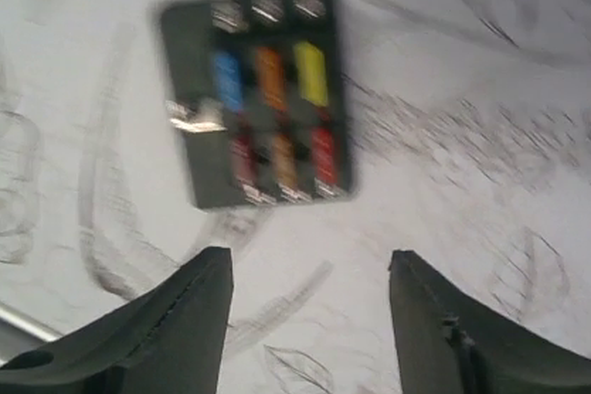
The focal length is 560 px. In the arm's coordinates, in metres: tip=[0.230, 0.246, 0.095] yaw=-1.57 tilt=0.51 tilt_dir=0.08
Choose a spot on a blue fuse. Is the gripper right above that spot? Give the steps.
Blue fuse: at (227, 71)
Where the gripper would land: (316, 159)
Offset right in the image ≈ -0.035 m
Offset up in the image ≈ 0.036 m
Image right, in the arm's axes = (cos(yaw), sin(yaw)) = (cos(-1.57), sin(-1.57)) = (0.001, -1.000)
Image up, in the arm's axes = (-sin(yaw), cos(yaw)) = (1.000, 0.001)
Move = offset right × image right + offset up × image up = -0.035 × (0.001, -1.000) + 0.036 × (1.000, 0.001) = (0.036, 0.035) m
Goal = tip + move = (0.230, 0.246) + (0.036, 0.035) = (0.266, 0.281) m
Length of the move = √(0.036² + 0.035²) = 0.050 m
Lined up (within 0.02 m)? 0.050 ≥ 0.02, so no
